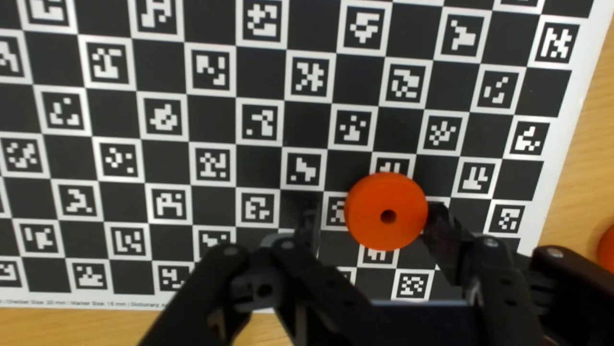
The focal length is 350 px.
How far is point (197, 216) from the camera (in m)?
0.163
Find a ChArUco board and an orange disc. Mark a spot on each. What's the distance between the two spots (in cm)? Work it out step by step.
ChArUco board: pixel (115, 159), depth ≈ 15.2 cm
Orange disc: pixel (383, 204), depth ≈ 15.4 cm
Difference across the image ≈ 11.8 cm
Depth difference = 15.4 − 15.2 = 0.2 cm
Straight-line distance = √(difference across the image² + depth difference²) = √(11.8² + 0.2²) = 11.8 cm
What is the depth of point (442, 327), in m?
0.088
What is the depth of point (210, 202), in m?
0.161
